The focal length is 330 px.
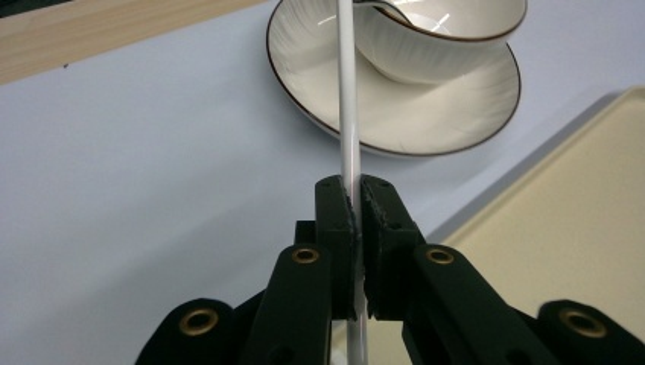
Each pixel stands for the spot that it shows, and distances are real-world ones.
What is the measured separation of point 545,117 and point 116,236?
319mm

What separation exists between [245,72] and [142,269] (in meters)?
0.15

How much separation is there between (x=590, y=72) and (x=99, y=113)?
0.41 meters

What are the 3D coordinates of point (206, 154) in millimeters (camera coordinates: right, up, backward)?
(-73, 18, -210)

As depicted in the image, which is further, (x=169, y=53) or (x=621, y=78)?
(x=621, y=78)

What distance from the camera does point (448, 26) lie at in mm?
243

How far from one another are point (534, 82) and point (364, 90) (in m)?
0.16

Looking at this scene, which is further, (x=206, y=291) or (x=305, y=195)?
(x=305, y=195)

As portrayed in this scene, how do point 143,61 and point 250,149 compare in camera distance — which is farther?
point 143,61

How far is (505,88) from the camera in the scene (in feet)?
0.77

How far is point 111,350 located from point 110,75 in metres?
0.18

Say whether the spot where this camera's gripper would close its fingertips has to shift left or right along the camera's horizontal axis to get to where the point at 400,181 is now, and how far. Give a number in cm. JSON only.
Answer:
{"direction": "right", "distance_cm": 4.2}

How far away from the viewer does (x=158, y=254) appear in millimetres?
178

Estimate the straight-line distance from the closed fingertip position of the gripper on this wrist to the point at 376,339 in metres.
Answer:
0.10

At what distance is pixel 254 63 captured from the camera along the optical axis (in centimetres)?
24.9

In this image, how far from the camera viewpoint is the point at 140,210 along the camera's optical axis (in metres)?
0.19

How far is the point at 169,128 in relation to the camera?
215 mm

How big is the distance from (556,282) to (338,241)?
0.19m

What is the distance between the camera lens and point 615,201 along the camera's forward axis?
0.23 metres

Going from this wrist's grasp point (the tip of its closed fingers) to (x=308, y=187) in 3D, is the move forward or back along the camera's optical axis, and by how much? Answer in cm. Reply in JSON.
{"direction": "forward", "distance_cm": 9.6}

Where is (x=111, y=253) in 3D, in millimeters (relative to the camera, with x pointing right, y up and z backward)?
(-112, -38, -175)

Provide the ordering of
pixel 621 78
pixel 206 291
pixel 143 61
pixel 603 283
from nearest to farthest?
pixel 206 291 → pixel 603 283 → pixel 143 61 → pixel 621 78

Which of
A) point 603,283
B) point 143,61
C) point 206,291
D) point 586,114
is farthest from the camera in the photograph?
point 586,114

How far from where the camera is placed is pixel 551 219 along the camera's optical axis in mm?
217

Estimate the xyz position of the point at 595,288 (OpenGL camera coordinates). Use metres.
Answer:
(0.167, -0.065, -0.199)

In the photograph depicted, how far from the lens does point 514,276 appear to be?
196mm

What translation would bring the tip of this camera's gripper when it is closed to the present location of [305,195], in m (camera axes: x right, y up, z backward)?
(-0.021, -0.002, -0.093)
